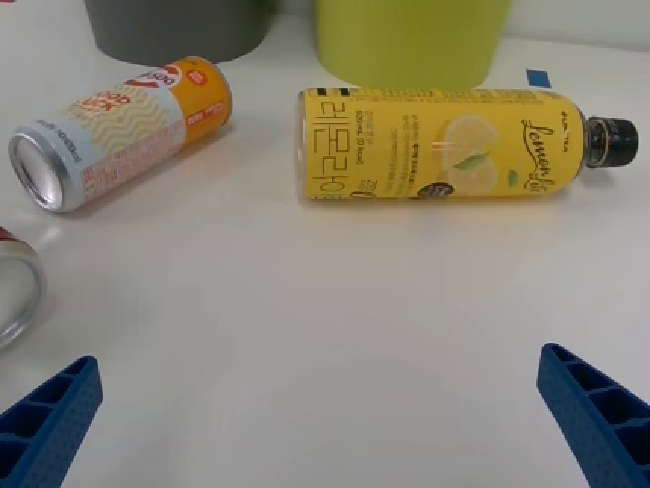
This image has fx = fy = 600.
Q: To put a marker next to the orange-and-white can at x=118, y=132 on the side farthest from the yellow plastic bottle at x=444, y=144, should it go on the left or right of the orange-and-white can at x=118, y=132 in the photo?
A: left
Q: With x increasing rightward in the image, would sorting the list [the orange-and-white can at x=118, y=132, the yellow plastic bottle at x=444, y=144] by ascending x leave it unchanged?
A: yes
